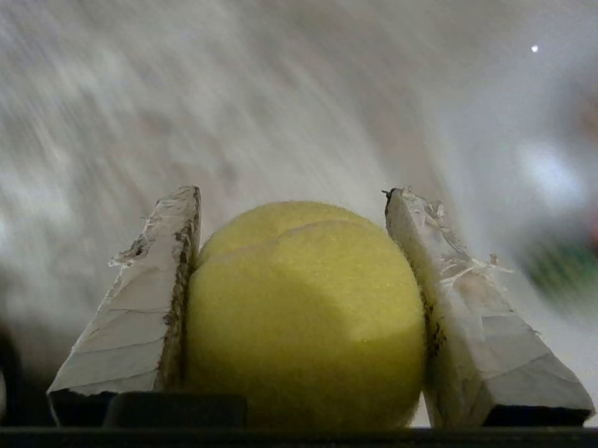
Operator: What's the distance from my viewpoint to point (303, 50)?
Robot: Looks like 29.0 cm.
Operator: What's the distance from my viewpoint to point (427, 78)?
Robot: Looks like 30.6 cm.
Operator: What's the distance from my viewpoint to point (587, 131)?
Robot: Looks like 33.5 cm.
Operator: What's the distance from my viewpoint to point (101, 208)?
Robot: Looks like 34.7 cm.
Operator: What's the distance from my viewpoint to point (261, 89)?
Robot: Looks like 30.2 cm.
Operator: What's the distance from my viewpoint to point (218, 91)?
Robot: Looks like 30.0 cm.
